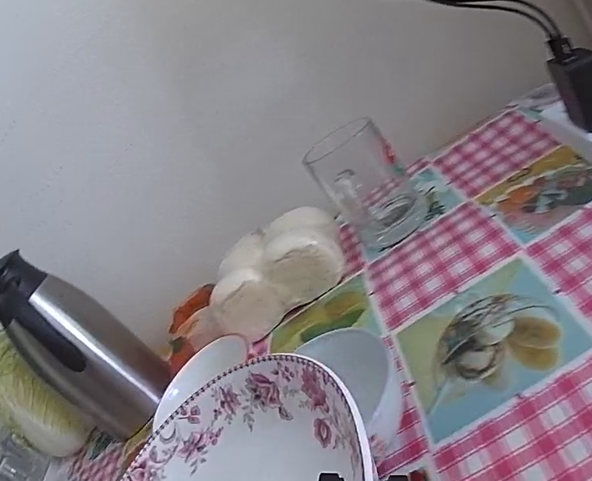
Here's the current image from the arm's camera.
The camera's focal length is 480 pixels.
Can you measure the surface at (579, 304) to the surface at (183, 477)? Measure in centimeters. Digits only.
25.5
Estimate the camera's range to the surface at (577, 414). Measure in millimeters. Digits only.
207
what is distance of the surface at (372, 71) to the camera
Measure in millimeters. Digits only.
623
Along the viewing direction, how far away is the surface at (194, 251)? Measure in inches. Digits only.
27.7
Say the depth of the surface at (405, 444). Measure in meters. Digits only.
0.271
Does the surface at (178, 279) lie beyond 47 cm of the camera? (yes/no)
Yes
